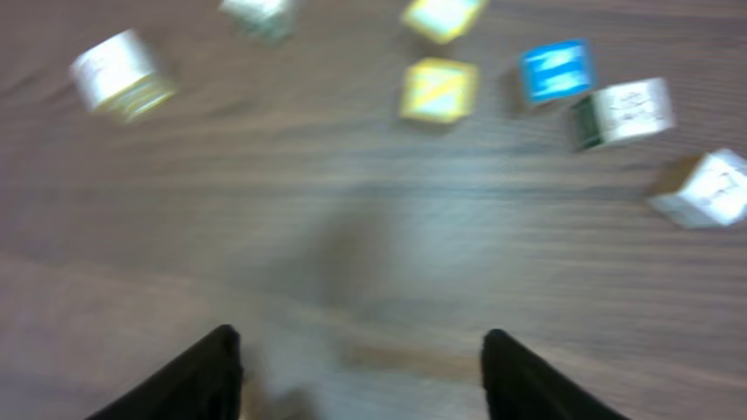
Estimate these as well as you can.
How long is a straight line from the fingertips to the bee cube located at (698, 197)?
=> 8.1 in.
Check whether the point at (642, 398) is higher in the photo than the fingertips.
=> No.
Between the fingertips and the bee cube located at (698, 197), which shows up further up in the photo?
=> The bee cube located at (698, 197).
